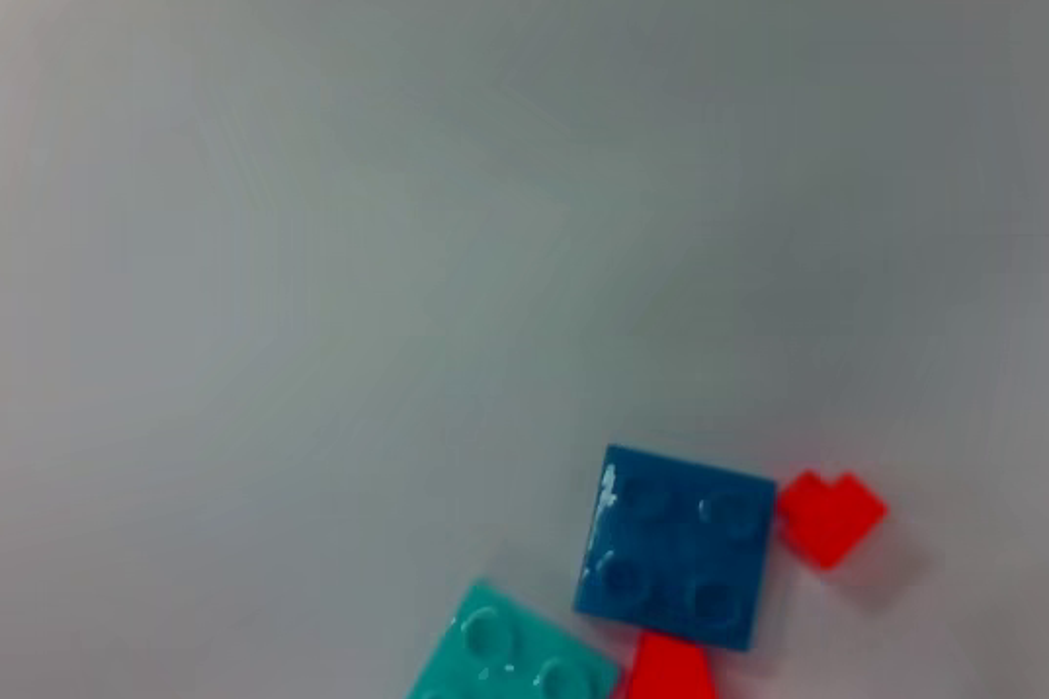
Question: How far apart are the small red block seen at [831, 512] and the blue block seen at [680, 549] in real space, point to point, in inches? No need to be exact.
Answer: 1

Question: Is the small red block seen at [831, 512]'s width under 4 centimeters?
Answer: Yep

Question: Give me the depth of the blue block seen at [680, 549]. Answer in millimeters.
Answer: 209

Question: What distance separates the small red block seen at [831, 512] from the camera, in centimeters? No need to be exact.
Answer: 21

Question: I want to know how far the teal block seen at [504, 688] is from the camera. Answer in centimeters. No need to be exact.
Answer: 21

